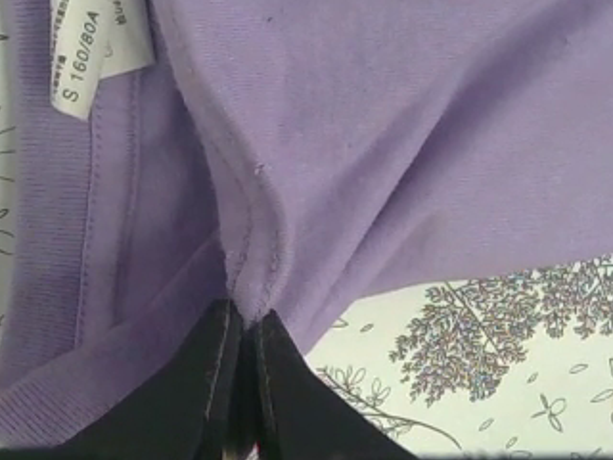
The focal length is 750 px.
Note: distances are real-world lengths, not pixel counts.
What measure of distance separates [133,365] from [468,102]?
99 mm

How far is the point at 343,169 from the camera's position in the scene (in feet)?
0.55

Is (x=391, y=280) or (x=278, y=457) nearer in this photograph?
(x=278, y=457)

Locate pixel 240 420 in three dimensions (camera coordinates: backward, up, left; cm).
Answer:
(-9.2, -2.3, 0.8)

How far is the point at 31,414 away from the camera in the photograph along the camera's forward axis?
0.522 feet

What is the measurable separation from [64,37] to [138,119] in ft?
0.08

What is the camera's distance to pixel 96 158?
0.16 meters

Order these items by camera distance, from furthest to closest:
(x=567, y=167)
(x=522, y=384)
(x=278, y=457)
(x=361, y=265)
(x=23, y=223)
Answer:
(x=522, y=384) → (x=567, y=167) → (x=361, y=265) → (x=23, y=223) → (x=278, y=457)

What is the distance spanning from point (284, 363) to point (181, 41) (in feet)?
0.23

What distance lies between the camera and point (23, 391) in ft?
0.52

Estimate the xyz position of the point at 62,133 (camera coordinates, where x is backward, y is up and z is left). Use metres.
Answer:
(-0.155, 0.020, 0.051)

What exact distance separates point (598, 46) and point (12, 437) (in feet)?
0.56

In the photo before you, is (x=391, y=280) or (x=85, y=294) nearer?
(x=85, y=294)

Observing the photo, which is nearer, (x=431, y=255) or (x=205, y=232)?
(x=205, y=232)

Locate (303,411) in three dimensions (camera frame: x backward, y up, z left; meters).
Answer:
(-0.091, -0.022, 0.000)

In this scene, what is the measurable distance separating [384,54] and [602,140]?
75 millimetres

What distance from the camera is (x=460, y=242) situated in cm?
19.4

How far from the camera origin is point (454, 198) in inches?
7.34

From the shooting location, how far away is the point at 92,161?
6.25 inches

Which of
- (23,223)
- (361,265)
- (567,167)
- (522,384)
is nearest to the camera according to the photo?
(23,223)

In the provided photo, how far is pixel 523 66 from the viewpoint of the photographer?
18.6cm

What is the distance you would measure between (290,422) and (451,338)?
0.487 ft

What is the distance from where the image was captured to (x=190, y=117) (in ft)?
0.54
